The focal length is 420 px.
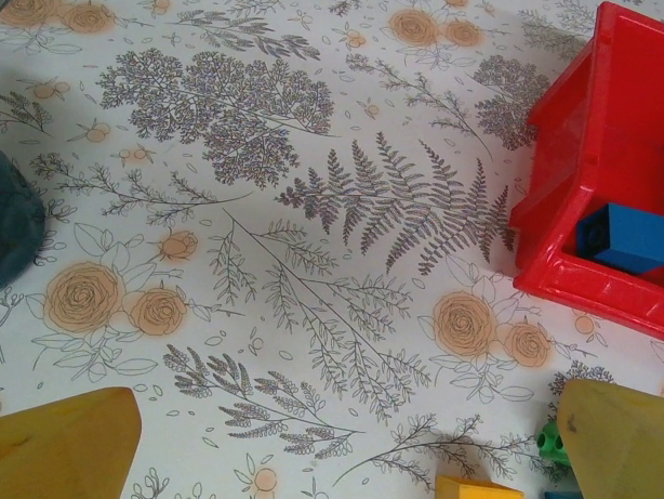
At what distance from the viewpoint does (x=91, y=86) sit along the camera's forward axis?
0.279 meters

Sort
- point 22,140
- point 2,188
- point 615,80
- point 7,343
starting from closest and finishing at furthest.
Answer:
1. point 2,188
2. point 7,343
3. point 22,140
4. point 615,80

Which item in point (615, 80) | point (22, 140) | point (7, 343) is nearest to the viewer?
point (7, 343)

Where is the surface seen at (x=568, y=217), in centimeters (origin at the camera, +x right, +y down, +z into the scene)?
(12.0, -1.6, 21.0)

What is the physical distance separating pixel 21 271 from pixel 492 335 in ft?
0.879

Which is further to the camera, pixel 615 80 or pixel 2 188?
pixel 615 80

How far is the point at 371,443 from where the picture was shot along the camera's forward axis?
0.727ft

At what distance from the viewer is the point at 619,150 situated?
12.24 inches

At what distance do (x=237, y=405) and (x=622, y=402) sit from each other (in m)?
0.185

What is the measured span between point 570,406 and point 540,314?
0.190 m

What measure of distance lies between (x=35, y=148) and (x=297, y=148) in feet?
0.526

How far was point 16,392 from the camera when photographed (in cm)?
21.0

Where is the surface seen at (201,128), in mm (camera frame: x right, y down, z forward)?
(-86, -80, 278)

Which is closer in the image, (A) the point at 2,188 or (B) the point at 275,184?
(A) the point at 2,188

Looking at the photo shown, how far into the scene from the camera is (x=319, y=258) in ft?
0.839

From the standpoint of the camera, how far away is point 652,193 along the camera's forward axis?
0.990 feet

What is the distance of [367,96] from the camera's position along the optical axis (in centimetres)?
30.5

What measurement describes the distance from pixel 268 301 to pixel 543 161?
0.678ft

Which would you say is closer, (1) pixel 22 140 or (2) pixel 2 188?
(2) pixel 2 188

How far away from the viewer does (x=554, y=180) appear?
0.762 ft

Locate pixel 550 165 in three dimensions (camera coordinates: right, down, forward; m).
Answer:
(0.142, -0.055, 0.269)

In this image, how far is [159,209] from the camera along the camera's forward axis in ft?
0.834

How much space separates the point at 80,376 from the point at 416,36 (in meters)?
0.328
